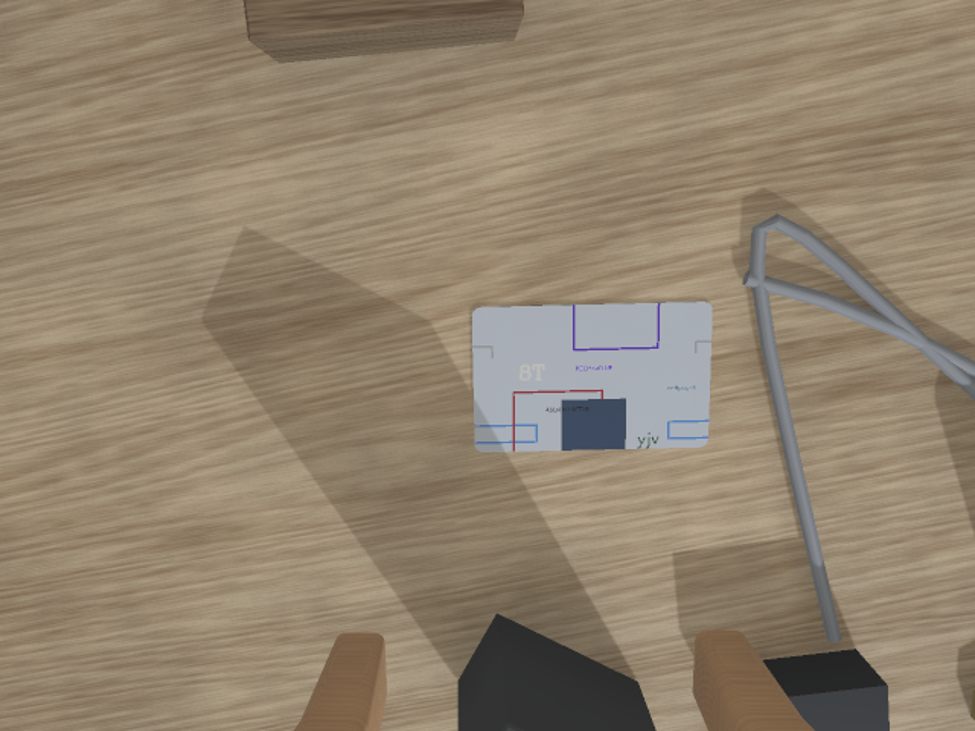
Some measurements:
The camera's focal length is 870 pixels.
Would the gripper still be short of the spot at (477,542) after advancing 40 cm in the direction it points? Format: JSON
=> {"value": false}
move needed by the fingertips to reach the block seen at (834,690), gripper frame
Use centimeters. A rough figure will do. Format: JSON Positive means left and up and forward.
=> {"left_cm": -12, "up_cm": -9, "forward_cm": 13}
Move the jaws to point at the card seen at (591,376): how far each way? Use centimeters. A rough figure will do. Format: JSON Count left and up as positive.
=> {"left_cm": -3, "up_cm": 2}
